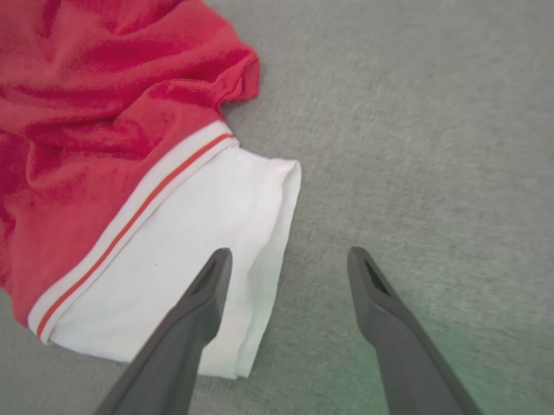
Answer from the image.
Query: Let me know the depth of the spot at <243, 226>. Report lengths in meters. Number only.
Result: 0.152
Query: Please determine how far apart the spot at <243, 226> and the spot at <501, 278> are. Report lengths in meters. Number only.
Result: 0.120
Query: What's the range from the camera to the spot at <152, 127>, in meters? Number only.
Result: 0.170
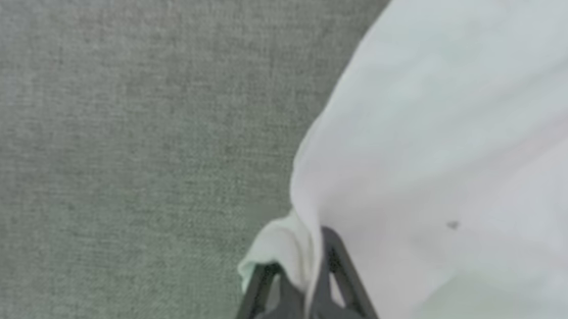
Query: Let me know the depth of the spot at <295, 52>. Report lengths in meters. Number only.
Result: 0.147
Query: Please determine how far apart the spot at <288, 93> and the spot at <200, 0> are. Report lengths in meters. Number only.
Result: 0.040
Query: What's the range from the camera to the spot at <125, 182>, in meters? Number only.
Result: 0.156
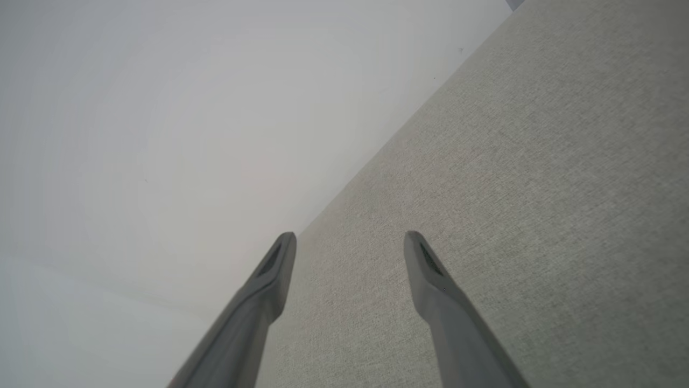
Query: Let me know the depth of the spot at <605, 164>. Report lengths in meters. Number only.
Result: 0.148
Query: Please determine how far apart the spot at <642, 267> and the spot at <545, 120> are. Report lengths in meters. Number only.
Result: 0.117
Query: What's the range from the camera to the spot at <642, 267>, in meters? Number only.
Result: 0.116
